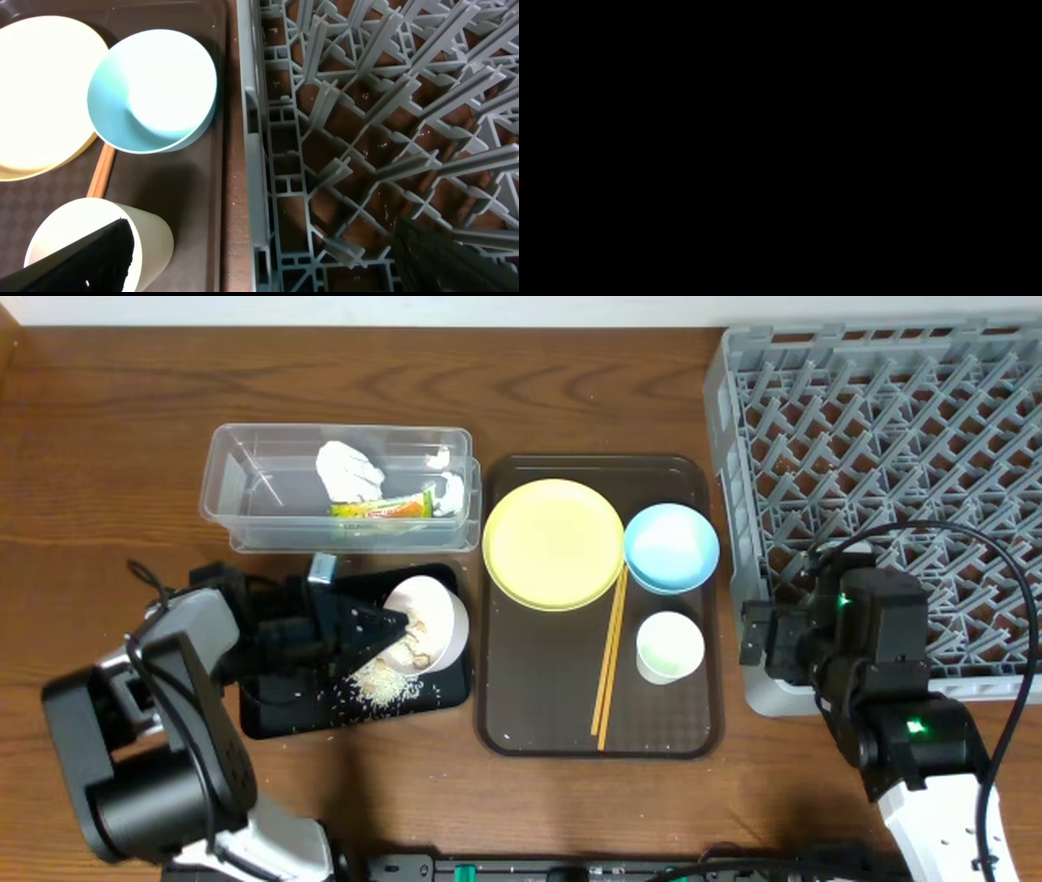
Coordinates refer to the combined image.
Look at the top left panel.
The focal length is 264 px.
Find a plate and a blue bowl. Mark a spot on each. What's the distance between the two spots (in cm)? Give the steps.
Plate: pixel (41, 97), depth ≈ 29.1 cm
Blue bowl: pixel (155, 90), depth ≈ 27.9 cm
Offset across the image ≈ 13.3 cm
Depth offset = 29.1 - 27.9 = 1.2 cm
Straight-line distance = √(offset across the image² + depth offset²) = √(13.3² + 1.2²) = 13.4 cm
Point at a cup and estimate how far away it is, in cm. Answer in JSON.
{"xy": [155, 236], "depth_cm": 19.9}
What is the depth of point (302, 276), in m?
0.22
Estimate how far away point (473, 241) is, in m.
0.19
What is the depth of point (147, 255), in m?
0.18
